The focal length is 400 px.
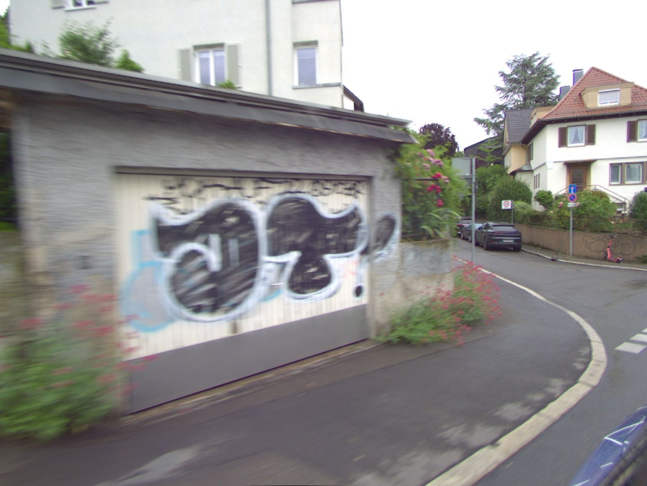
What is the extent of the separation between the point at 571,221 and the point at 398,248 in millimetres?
19813

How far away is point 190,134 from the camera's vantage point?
3717 mm

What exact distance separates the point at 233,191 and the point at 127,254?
1.26 metres

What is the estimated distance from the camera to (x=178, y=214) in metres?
3.87

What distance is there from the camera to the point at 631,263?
18566 millimetres

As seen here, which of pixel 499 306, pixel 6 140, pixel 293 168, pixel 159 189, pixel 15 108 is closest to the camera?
pixel 15 108

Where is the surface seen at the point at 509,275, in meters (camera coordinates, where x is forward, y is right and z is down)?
(13.32, 5.92, 1.00)

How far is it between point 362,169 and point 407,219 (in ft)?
5.37

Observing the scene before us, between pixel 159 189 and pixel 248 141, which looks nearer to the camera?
pixel 159 189

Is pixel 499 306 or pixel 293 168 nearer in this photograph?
pixel 293 168

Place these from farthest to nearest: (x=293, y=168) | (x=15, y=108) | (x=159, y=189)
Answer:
(x=293, y=168), (x=159, y=189), (x=15, y=108)

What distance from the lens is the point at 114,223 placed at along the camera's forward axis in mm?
3345

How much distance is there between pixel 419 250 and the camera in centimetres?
635

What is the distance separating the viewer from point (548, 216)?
2480 centimetres

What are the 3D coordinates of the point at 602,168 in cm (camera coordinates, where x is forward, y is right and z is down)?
(2988, 1969, -506)

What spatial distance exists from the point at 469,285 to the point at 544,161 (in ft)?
100.0

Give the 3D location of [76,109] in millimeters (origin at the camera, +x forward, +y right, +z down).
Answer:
(3081, -1986, -1029)

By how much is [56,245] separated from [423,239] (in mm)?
4982

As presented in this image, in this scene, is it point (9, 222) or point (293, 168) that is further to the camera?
point (293, 168)

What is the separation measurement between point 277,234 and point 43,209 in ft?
7.74

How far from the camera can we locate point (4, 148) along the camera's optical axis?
3.04 m

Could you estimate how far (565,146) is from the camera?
30389 mm

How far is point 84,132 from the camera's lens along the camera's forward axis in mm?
3137
